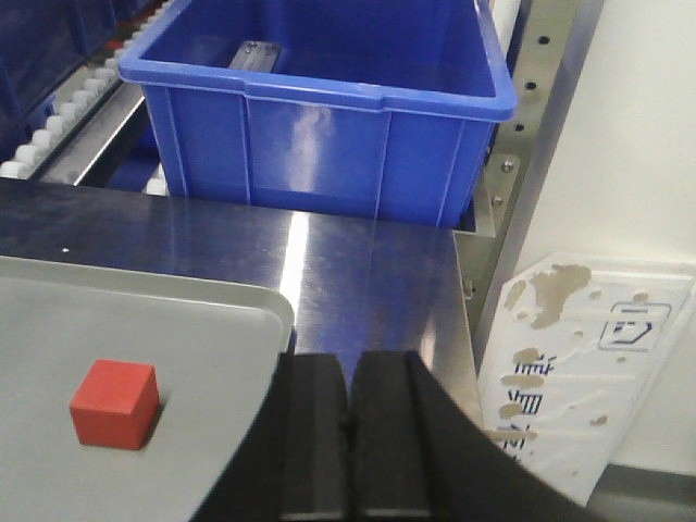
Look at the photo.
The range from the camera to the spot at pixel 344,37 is 83.1 cm.
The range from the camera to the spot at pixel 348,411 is 9.3 cm.
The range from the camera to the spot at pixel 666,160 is 74.8 cm.
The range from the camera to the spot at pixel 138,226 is 51.6 cm.
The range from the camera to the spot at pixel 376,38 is 82.3 cm.
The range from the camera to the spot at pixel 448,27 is 77.9 cm.
